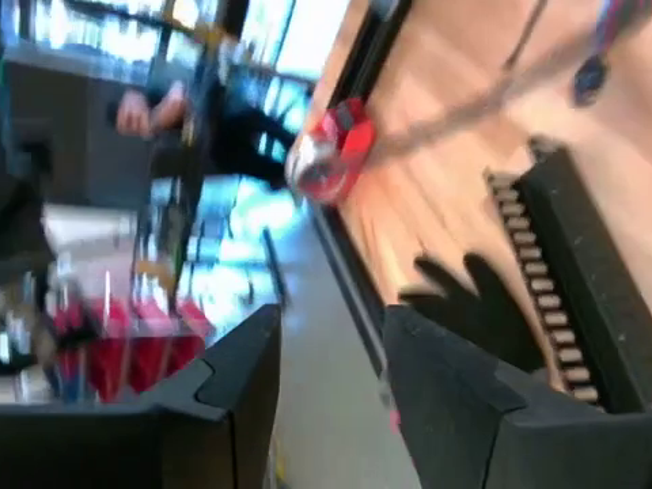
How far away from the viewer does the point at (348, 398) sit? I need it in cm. 240.9
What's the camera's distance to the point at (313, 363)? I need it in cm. 285.3
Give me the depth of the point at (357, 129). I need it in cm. 64.1
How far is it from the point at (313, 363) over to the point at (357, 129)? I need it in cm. 240.7
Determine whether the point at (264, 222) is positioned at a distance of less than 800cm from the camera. yes
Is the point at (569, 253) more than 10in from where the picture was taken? yes
